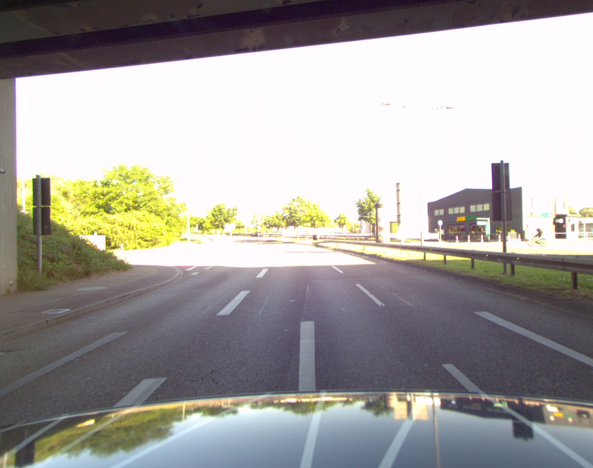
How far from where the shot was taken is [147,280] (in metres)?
12.8

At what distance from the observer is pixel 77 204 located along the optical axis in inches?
2156

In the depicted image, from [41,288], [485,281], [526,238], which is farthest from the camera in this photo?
[526,238]

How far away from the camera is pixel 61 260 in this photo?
39.7ft

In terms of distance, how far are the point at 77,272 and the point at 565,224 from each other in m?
53.6

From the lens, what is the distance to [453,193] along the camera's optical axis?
1949 inches

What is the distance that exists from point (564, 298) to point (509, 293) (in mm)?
1066

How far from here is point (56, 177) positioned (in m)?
78.7

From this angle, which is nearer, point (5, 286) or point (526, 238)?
point (5, 286)

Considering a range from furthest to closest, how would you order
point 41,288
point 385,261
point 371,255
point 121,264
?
point 371,255 > point 385,261 > point 121,264 > point 41,288

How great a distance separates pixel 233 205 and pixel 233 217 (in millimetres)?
3027

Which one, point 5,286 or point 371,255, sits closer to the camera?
point 5,286

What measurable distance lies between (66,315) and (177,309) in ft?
7.27

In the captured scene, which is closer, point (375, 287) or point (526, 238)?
point (375, 287)

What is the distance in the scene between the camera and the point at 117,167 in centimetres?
6046

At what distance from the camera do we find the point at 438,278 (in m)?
10.4

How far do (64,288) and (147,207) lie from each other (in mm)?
46430

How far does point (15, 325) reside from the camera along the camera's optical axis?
6.47 m

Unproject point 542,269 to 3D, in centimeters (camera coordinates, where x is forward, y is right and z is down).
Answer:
(658, 568, 82)

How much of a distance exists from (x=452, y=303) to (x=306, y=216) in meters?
44.7

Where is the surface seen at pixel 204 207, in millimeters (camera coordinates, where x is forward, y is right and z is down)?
(68096, -19046, -5613)

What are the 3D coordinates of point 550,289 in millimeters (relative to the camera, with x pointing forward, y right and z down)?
(6626, 5931, 1296)

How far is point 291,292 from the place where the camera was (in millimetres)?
9145
